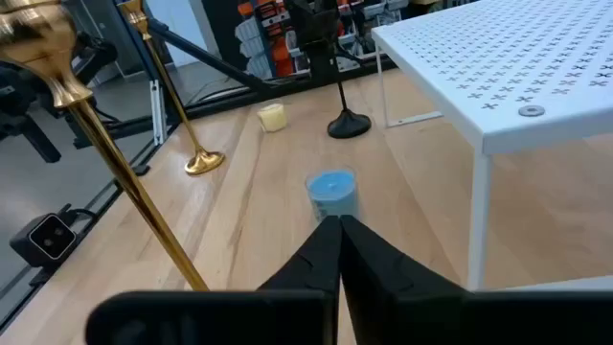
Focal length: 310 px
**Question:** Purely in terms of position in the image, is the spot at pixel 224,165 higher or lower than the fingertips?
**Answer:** The spot at pixel 224,165 is higher in the image.

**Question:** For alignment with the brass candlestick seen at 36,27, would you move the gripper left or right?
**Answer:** I'm going with left.

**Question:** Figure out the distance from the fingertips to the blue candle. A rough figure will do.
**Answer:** 19 cm, roughly.

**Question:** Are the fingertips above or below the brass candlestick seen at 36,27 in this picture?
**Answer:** The fingertips appear below the brass candlestick seen at 36,27 in the picture.

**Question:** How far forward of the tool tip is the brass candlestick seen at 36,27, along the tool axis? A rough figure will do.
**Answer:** About 4 cm, forward only.

